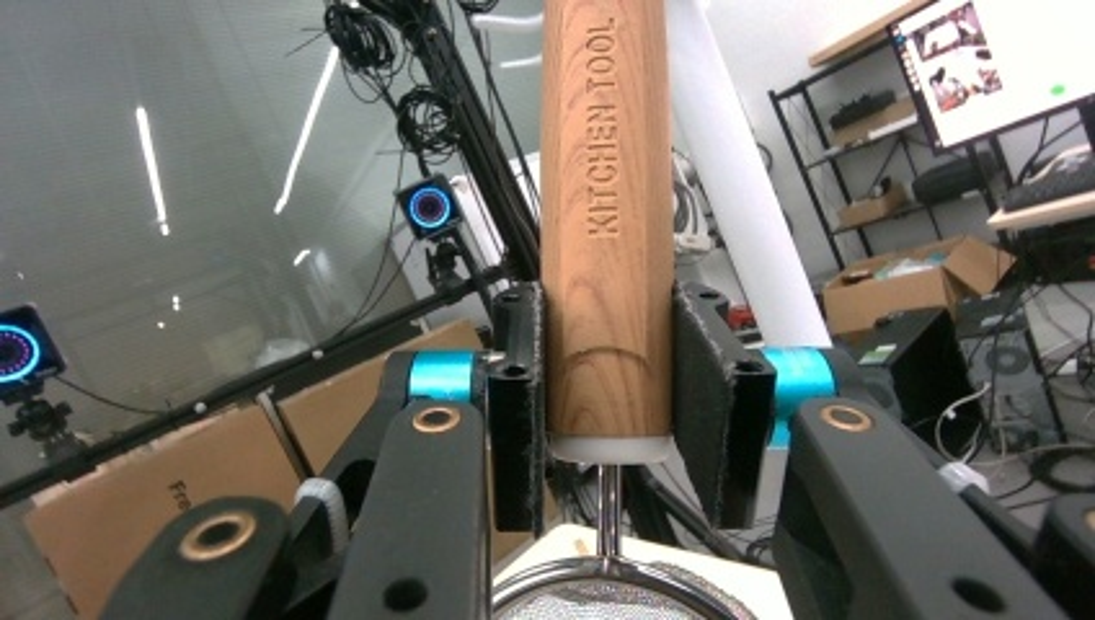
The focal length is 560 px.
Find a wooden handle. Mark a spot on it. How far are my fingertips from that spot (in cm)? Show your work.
Where the fingertips would meet: pixel (591, 342), depth ≈ 11.2 cm
Wooden handle: pixel (605, 223), depth ≈ 11.1 cm
Ahead = object depth − fingertip depth = 11.1 − 11.2 = -0.1 cm
Right of the fingertips ≈ 0.3 cm
Down from the fingertips ≈ -2.3 cm
Total distance = √(ahead² + right² + down²) = √((-0.1)² + 0.3² + (-2.3)²) = 2.3 cm
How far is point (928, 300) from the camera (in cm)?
208.9
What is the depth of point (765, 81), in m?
2.942
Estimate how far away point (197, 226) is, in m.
2.529
